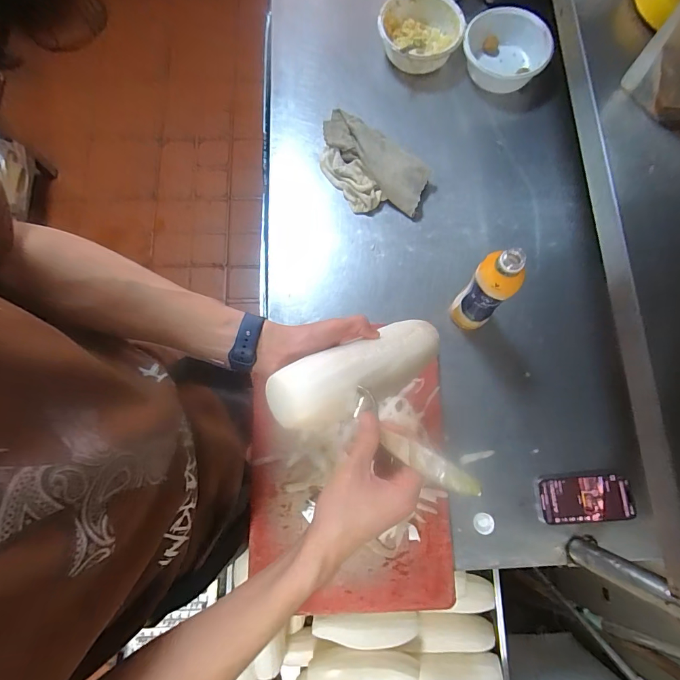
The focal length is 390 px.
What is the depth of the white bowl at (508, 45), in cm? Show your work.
Edges: (462, 50), (555, 50)
True size across the view: about 19.1 cm
Size in pixels = 555 - 462 = 93 px
Depth = focal length * true size / size in pixels = 390 * 19.1 / 93 = 80.1 cm
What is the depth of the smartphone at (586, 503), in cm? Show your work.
Edges: (538, 502), (632, 497)
True size across the view: about 14.9 cm
Size in pixels = sqrt((632 - 538)^2 + (502 - 497)^2) = 94 px
Depth = focal length * true size / size in pixels = 390 * 14.9 / 94 = 61.8 cm
